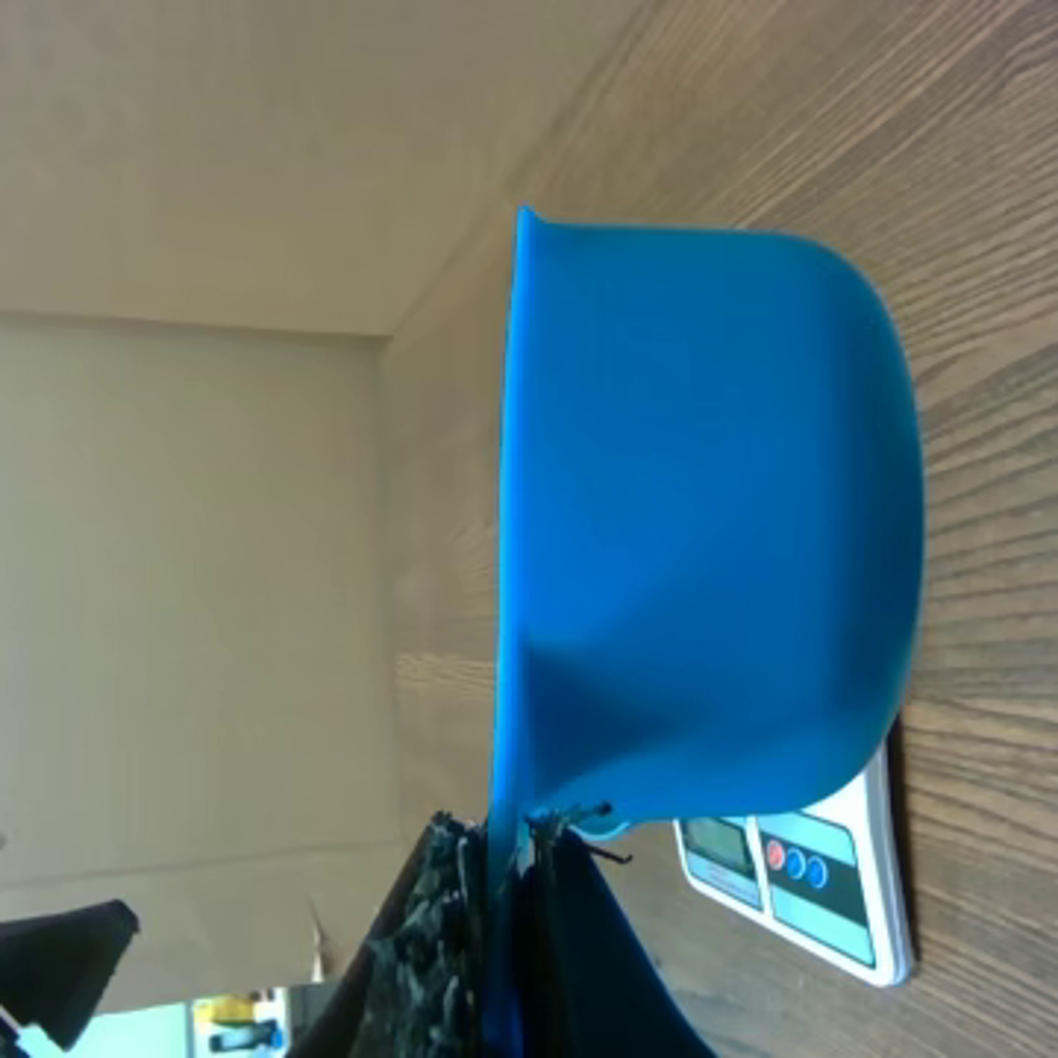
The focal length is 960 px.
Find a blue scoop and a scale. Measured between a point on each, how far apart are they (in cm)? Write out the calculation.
Blue scoop: pixel (715, 498), depth ≈ 9.9 cm
Scale: pixel (812, 856), depth ≈ 37.8 cm
Offset in the image plane ≈ 16.5 cm
Depth offset = 37.8 − 9.9 = 27.9 cm
Distance = √(offset in the image plane² + depth offset²) = √(16.5² + 27.9²) = 32.4 cm
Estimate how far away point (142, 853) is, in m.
0.962
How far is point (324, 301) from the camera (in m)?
0.938
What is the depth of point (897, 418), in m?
0.105
